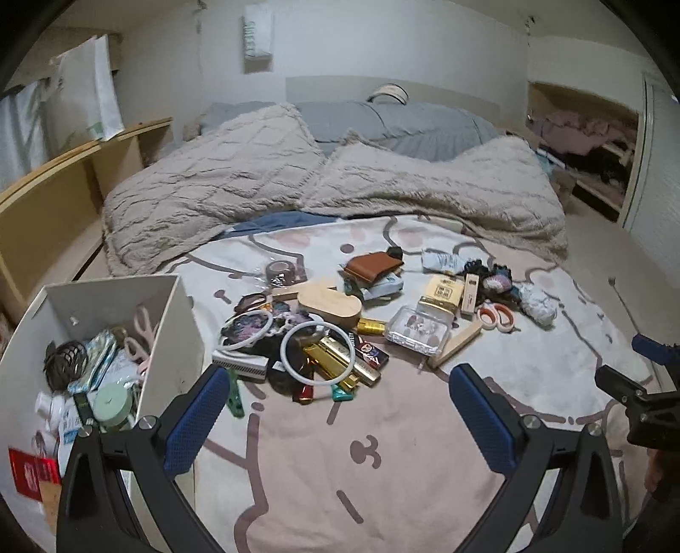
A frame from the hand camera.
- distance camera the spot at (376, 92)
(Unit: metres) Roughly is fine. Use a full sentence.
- From the lens, the spot at (376, 92) is about 0.81 m away.
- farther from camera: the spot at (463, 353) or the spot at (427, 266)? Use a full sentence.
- Of the spot at (463, 353) and the spot at (427, 266), the one sitting further away is the spot at (427, 266).
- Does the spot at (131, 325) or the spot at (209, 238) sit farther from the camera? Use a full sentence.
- Of the spot at (131, 325) and the spot at (209, 238), the camera is farther from the spot at (209, 238).
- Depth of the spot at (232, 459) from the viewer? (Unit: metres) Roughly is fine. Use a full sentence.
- The spot at (232, 459) sits 0.20 m from the camera.
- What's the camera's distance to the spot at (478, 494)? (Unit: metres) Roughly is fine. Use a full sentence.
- Looking through the camera, the spot at (478, 494) is about 0.16 m away.
